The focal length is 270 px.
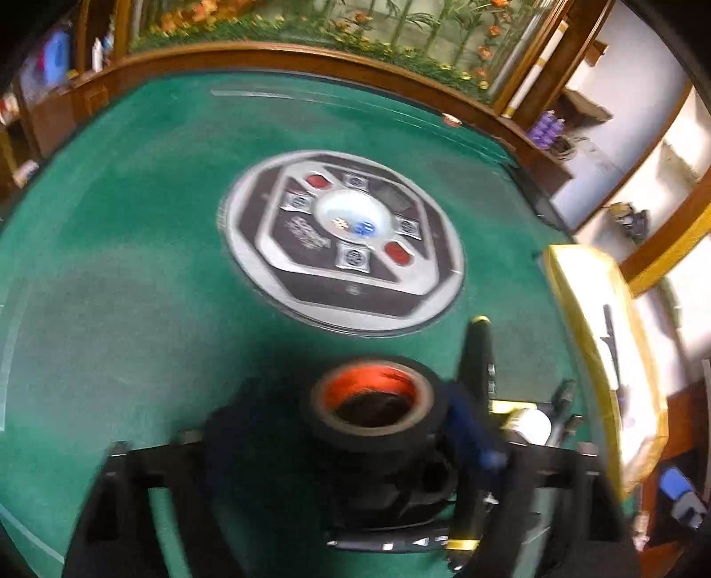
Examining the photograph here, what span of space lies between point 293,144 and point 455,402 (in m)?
0.260

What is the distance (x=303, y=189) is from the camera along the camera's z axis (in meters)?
0.199

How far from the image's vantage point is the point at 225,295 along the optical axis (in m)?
0.139

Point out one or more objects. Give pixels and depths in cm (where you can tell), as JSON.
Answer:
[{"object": "white bottle", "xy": [531, 423], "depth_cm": 12.3}, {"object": "black marker", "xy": [478, 356]}, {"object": "black tape roll", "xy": [373, 405], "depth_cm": 9.9}]

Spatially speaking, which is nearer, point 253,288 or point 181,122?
point 253,288

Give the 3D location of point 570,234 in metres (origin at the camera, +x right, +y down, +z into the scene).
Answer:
(0.397, -0.131, 0.362)

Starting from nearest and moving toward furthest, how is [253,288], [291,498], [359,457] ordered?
[359,457], [291,498], [253,288]

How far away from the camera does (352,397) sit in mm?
100

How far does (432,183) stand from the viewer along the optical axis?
0.874 feet

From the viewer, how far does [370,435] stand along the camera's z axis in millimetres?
80

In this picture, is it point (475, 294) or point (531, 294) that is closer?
point (475, 294)

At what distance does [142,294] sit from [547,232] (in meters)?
0.477

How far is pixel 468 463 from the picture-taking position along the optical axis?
68 mm

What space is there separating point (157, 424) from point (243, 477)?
1.91 inches

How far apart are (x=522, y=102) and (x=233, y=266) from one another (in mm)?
1714

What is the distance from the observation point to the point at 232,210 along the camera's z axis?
0.169 meters

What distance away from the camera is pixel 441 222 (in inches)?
9.05

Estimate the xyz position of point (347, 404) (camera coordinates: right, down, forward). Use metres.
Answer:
(-0.001, 0.037, 0.098)
